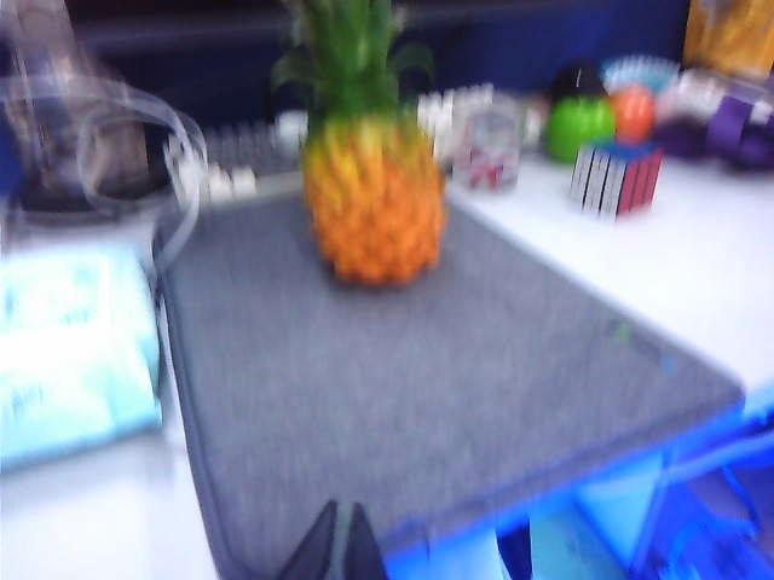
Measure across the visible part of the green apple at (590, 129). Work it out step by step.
Physical size: about 7.6 cm
Opposite edges: (547, 129), (614, 129)
Size in the image = 614 - 547 = 67 px
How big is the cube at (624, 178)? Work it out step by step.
Physical size: about 7.7 cm
Opposite edges: (575, 169), (655, 185)
Size in the image = sqrt((655 - 575)^2 + (185 - 169)^2) = 82 px
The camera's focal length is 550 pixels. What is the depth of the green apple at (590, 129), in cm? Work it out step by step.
Distance from the camera = focal length * physical size / size in the image = 550 * 7.6 / 67 = 62.4 cm
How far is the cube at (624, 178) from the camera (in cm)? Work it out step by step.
Distance from the camera = focal length * physical size / size in the image = 550 * 7.7 / 82 = 51.6 cm
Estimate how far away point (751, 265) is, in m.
0.45
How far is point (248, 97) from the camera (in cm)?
69.8
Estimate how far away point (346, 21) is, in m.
0.34
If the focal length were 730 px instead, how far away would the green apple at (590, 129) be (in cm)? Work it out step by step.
Distance from the camera = focal length * physical size / size in the image = 730 * 7.6 / 67 = 82.8 cm
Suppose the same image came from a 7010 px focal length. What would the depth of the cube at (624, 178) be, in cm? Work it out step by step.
Distance from the camera = focal length * physical size / size in the image = 7010 * 7.7 / 82 = 658.3 cm
